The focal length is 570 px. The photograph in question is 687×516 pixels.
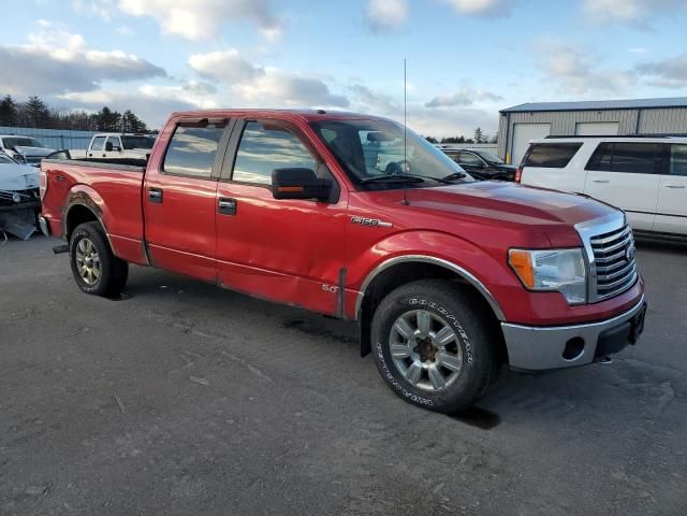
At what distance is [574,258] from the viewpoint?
10.5 feet

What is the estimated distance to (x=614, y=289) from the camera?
3.45 m

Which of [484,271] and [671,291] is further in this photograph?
[671,291]

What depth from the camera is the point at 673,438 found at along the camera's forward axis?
130 inches

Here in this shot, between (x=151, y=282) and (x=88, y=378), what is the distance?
282 centimetres

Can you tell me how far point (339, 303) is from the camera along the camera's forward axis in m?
3.96

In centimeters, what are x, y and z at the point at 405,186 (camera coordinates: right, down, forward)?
(44, -51, 405)

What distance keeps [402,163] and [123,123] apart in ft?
172

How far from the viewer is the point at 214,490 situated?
8.93 feet

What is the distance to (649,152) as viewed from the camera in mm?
9289

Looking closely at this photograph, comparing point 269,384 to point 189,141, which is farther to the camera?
point 189,141

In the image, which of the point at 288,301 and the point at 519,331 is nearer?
the point at 519,331

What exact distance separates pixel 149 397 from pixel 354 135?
2.38 meters

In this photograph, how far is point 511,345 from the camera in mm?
3213

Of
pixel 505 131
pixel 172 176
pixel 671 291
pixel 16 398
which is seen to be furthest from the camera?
pixel 505 131

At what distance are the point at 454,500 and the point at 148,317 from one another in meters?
3.63

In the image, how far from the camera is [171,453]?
9.98ft

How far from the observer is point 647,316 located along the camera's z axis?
5664mm

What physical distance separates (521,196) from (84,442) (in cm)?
308

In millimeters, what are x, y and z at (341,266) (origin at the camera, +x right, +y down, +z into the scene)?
(-11, 55, 3898)

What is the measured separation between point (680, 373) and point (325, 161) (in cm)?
307

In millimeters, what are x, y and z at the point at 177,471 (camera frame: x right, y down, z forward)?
(-842, 1082, 2877)

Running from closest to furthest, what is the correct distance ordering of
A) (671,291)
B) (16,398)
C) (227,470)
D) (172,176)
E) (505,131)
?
(227,470), (16,398), (172,176), (671,291), (505,131)
